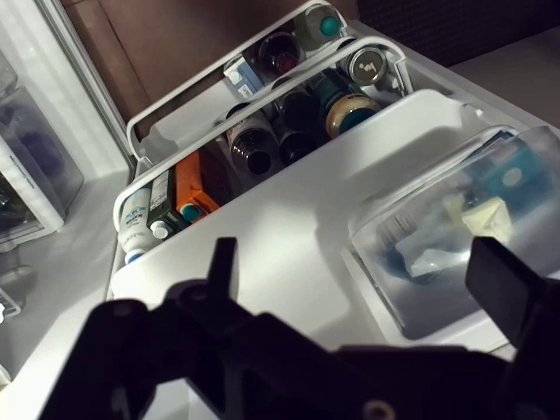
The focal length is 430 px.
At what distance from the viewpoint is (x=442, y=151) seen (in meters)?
0.623

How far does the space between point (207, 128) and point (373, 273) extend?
2.848 feet

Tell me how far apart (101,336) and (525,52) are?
5.413 feet

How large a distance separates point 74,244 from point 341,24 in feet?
2.766

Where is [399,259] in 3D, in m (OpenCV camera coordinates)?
(0.126, 0.053, 0.451)

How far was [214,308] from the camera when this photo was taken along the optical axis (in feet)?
0.359

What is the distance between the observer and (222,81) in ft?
3.783

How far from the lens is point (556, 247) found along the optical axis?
0.405 meters

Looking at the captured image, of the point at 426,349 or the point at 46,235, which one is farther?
the point at 46,235

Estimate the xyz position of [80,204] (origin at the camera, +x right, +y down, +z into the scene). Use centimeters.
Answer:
(-56.3, -1.6, 119.9)

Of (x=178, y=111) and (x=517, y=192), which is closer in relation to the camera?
(x=517, y=192)

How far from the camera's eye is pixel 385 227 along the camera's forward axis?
462mm

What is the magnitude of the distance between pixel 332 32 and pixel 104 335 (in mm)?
983

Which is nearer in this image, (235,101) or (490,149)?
(490,149)

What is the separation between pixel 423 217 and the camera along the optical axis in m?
0.440

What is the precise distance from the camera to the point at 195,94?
46.92 inches

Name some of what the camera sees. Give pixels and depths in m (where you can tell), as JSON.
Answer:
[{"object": "teal box", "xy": [517, 175], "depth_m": 0.424}, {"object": "white bottle", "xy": [135, 224], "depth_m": 0.761}, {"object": "transparent lidded bin", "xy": [424, 304]}, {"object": "orange carton", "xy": [196, 181], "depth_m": 0.744}]

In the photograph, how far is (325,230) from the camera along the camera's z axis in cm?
66.2
